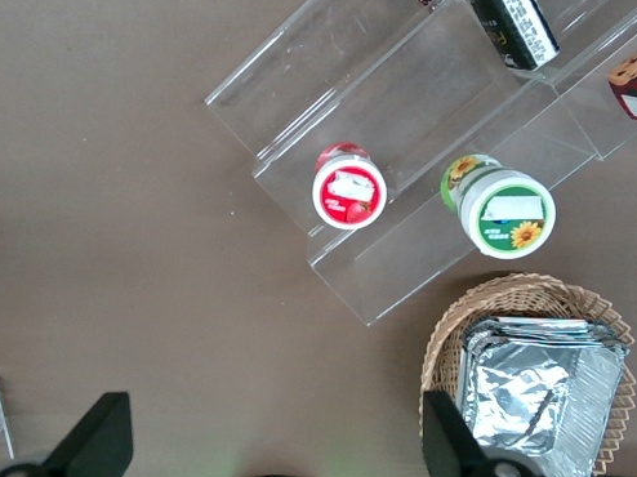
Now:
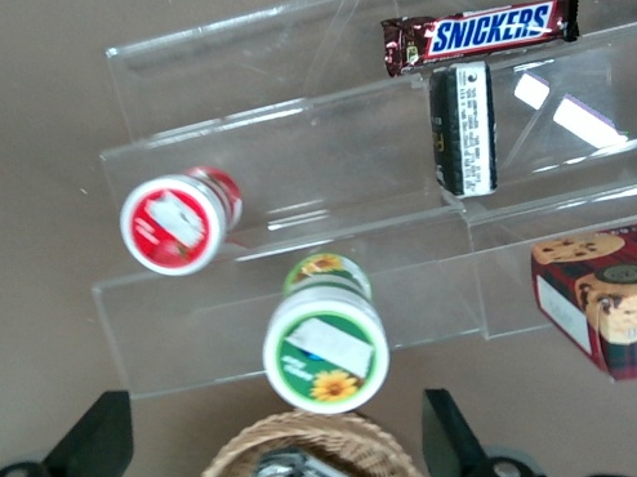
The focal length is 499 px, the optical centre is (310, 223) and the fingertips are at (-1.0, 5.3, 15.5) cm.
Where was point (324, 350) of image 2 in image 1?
[508, 213]
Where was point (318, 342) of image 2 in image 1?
[503, 210]
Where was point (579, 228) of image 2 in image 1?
[633, 44]
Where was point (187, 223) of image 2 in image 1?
[360, 186]
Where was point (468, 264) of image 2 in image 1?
[556, 115]
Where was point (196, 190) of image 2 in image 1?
[354, 160]
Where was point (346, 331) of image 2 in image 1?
[518, 195]
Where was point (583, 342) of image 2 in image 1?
out of view
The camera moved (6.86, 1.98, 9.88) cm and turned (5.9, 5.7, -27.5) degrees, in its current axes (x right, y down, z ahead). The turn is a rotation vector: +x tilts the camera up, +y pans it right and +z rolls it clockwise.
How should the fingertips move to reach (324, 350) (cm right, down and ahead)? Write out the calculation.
Match in image 1: (508, 213)
Lens distortion: small
With the camera's turn undone = (508, 213) rotated by (-5.9, -5.7, 27.5) degrees = (427, 341)
Parallax in x = 427 - 324 = 103 px
Pixels from centre = 427 - 310 = 117 px
Depth = (focal length × move right - pixels from centre × move ahead) / parallax = (499 × 6.86 - 117 × 9.88) / 103 = (3423.14 - 1155.96) / 103 = 2267.18 / 103 = 22.0 cm
Right of the camera = (x - centre x) × depth / focal length = (324 - 310) × 22.0 / 499 = 0.6 cm
Down from the camera = (y - centre y) × depth / focal length = (350 - 223) × 22.0 / 499 = 5.6 cm
Offset = (right, down, depth) - fingertips = (0.6, 5.6, 22.0) - (-1.0, 5.3, 15.5) = (1.6, 0.3, 6.5) cm
Between the fingers? no
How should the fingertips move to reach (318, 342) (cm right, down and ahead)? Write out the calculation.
Match in image 1: (503, 210)
Lens distortion: small
With the camera's turn undone = (503, 210) rotated by (-5.9, -5.7, 27.5) degrees = (424, 337)
Parallax in x = 424 - 318 = 106 px
Pixels from centre = 424 - 310 = 114 px
Depth = (focal length × move right - pixels from centre × move ahead) / parallax = (499 × 6.86 - 114 × 9.88) / 106 = (3423.14 - 1126.32) / 106 = 2296.82 / 106 = 21.7 cm
Right of the camera = (x - centre x) × depth / focal length = (318 - 310) × 21.7 / 499 = 0.3 cm
Down from the camera = (y - centre y) × depth / focal length = (342 - 223) × 21.7 / 499 = 5.2 cm
Offset = (right, down, depth) - fingertips = (0.3, 5.2, 21.7) - (-1.0, 5.3, 15.5) = (1.3, -0.1, 6.2) cm
Between the fingers? no
